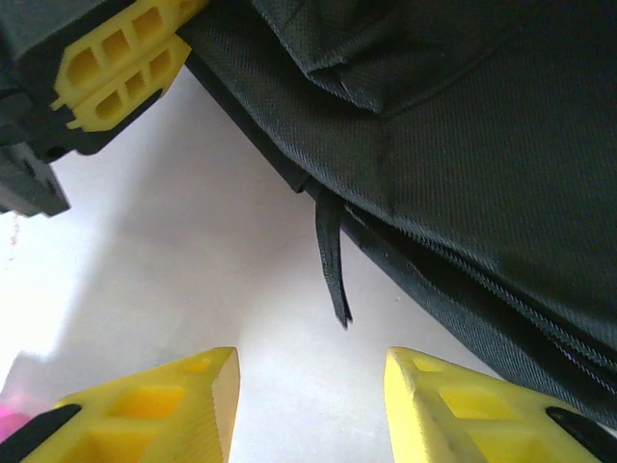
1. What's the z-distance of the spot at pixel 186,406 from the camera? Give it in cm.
6.4
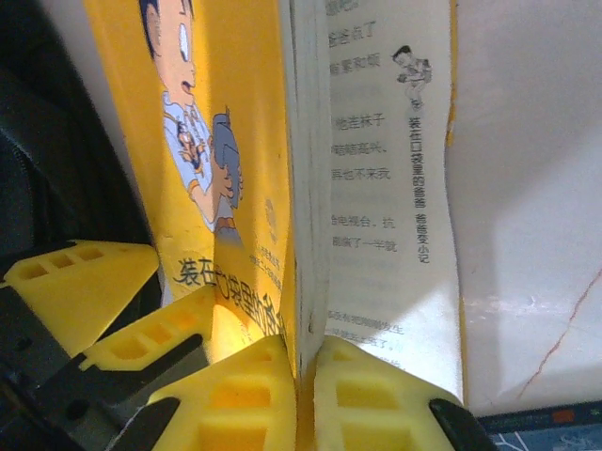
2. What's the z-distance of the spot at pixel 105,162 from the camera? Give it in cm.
19.1
